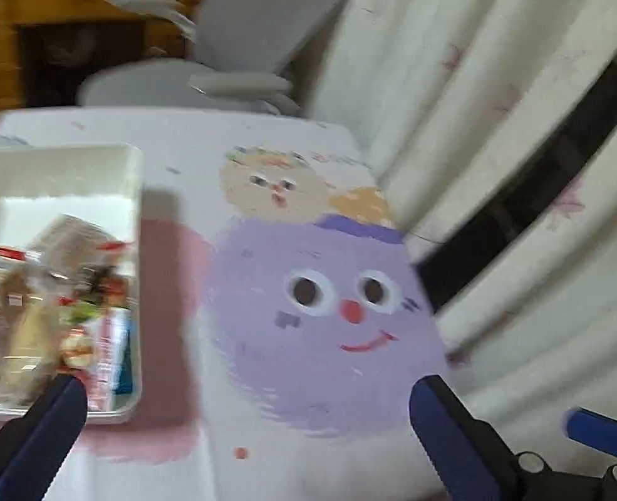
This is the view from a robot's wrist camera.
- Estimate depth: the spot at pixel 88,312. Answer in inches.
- Around 12.4in
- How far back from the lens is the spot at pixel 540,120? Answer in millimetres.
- Around 371mm
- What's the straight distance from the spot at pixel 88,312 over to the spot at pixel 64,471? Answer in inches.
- Around 6.4in
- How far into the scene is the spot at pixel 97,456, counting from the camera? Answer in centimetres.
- Around 28.9cm
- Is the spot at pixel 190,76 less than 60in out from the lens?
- Yep
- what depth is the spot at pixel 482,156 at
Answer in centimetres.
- Around 45.7cm
